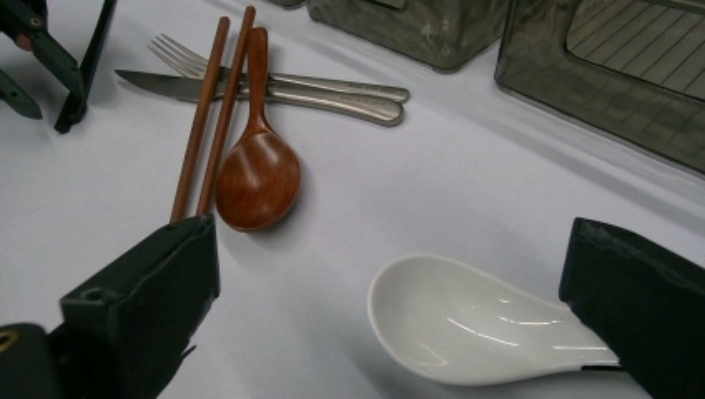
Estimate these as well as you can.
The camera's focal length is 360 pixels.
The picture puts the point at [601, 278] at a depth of 7.3 centimetres.
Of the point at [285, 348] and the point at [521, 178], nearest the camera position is the point at [285, 348].
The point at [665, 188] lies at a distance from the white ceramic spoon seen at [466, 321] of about 10.9 centimetres.
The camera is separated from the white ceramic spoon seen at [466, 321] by 12.3 centimetres.
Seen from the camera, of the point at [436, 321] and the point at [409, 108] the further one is the point at [409, 108].
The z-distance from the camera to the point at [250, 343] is 13.6 centimetres.
